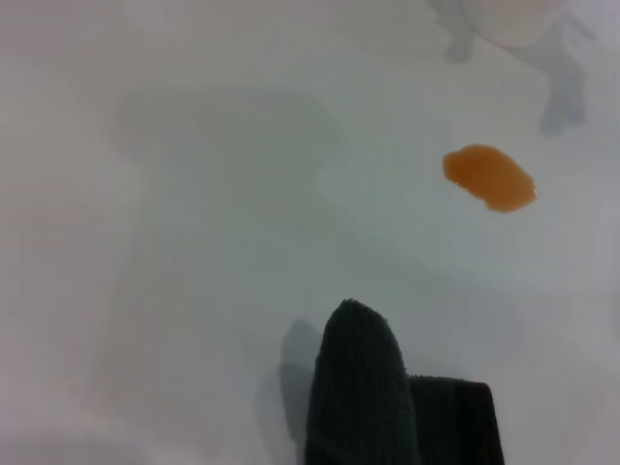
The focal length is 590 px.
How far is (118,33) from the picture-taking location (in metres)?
0.286

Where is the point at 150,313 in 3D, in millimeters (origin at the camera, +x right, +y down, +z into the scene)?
(-58, 30, 225)

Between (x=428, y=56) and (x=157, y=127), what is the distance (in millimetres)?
170

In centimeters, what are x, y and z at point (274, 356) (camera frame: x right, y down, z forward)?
(-1.1, 4.8, 23.1)

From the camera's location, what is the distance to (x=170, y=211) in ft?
0.815

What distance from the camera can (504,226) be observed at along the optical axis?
0.301 metres

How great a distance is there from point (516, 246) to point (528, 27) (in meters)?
0.144

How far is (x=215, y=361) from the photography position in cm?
22.4

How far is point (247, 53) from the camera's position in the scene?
305 millimetres

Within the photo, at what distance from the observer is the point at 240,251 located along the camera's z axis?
0.817 feet

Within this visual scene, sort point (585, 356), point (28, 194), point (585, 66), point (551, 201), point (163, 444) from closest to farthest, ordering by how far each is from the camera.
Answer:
point (163, 444)
point (28, 194)
point (585, 356)
point (551, 201)
point (585, 66)

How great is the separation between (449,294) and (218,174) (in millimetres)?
119

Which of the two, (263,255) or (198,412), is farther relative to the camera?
(263,255)

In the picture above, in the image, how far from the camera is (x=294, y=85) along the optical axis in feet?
0.999

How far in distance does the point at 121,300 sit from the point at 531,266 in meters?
0.194

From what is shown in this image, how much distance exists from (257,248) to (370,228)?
0.187 feet

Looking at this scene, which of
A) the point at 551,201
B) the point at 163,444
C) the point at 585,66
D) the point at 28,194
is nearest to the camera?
the point at 163,444

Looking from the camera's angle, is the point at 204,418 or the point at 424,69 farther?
the point at 424,69

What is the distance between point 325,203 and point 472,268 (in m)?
0.077

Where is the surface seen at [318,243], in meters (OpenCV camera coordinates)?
(0.007, 0.004, 0.263)

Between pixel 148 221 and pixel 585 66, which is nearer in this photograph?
pixel 148 221

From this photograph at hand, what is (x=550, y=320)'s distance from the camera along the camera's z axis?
0.281 meters

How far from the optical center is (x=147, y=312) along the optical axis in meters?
0.225
